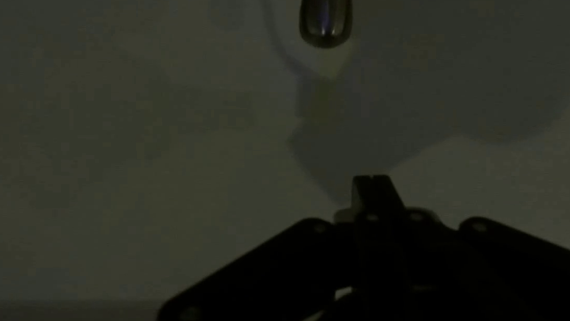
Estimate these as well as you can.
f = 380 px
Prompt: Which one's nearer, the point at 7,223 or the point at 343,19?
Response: The point at 343,19

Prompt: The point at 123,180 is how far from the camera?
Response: About 31.9 cm

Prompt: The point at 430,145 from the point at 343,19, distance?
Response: About 14.7 cm

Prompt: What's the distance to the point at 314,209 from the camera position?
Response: About 30.9 cm

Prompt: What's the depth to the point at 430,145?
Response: About 29.7 cm

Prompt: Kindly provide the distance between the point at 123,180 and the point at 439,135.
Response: About 25.6 cm

